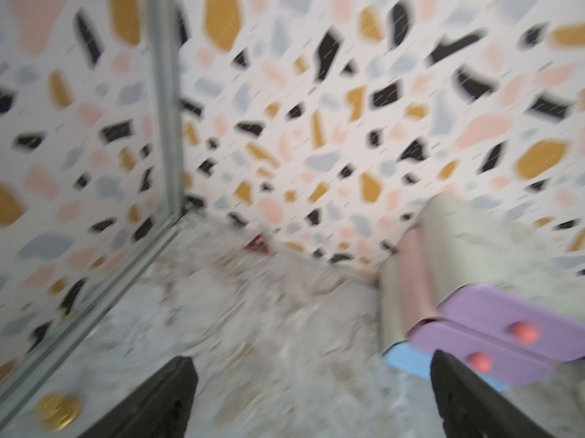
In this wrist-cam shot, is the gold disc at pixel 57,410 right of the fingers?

No

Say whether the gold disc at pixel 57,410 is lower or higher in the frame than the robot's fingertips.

Lower

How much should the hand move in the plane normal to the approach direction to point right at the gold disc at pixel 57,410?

Left 0.278 m, down 0.198 m

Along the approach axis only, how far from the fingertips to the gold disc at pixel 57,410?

Approx. 0.093 m

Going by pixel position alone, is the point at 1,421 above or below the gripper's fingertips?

Below

